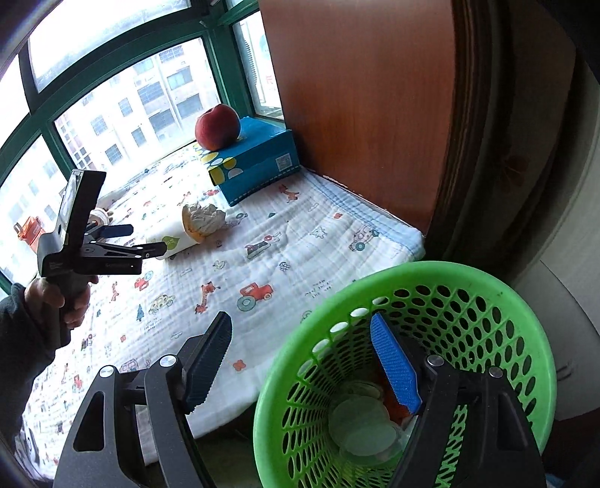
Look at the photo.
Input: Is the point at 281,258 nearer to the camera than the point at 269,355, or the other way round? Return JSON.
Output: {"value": "point at 269,355"}
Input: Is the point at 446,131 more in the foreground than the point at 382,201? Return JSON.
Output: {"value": true}
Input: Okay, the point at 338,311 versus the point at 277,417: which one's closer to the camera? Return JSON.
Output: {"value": "point at 277,417"}
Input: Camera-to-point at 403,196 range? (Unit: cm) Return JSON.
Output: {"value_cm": 27.0}
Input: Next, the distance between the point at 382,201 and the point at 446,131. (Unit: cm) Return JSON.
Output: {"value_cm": 15.4}
